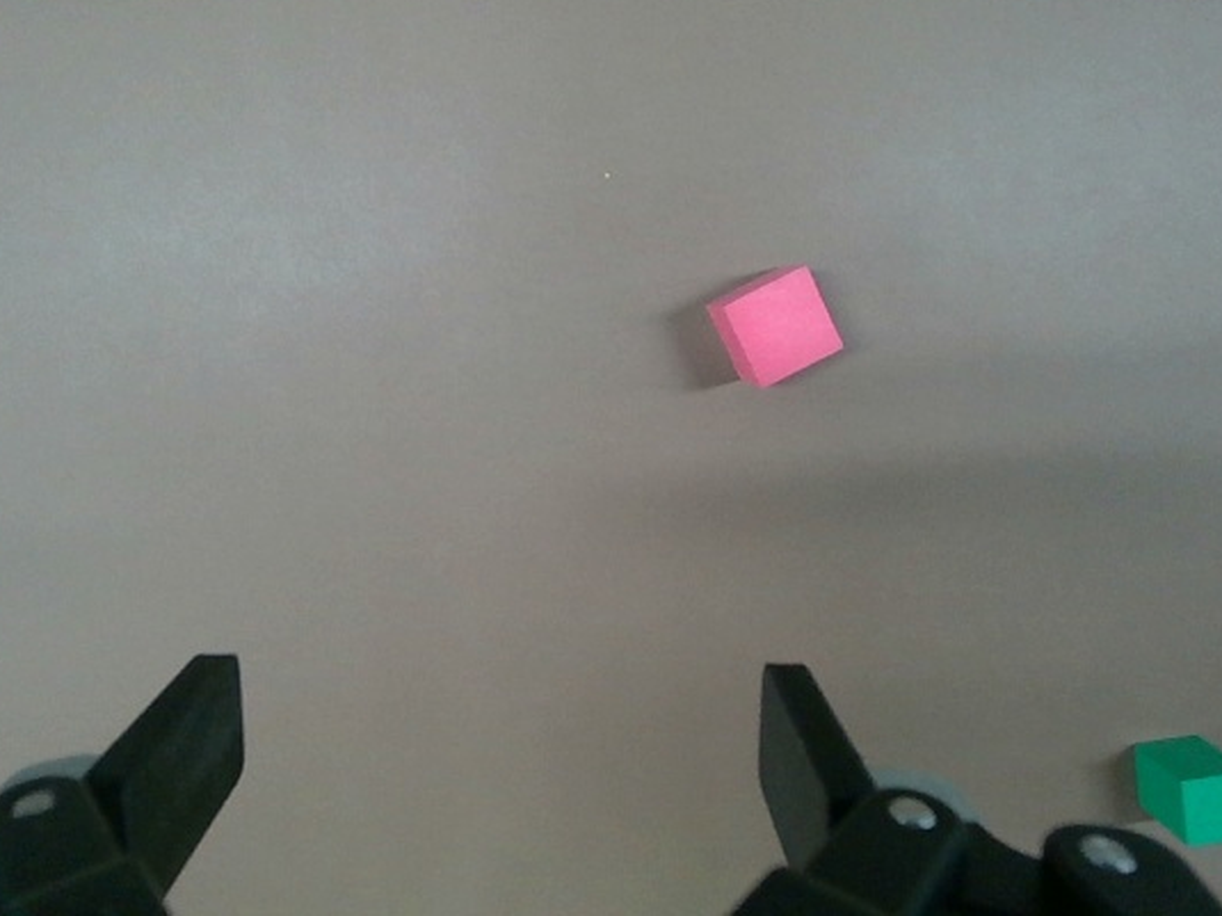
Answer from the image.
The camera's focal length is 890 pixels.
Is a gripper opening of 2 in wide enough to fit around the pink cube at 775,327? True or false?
false
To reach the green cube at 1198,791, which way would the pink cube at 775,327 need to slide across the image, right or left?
right
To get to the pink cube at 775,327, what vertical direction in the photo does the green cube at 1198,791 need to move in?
up
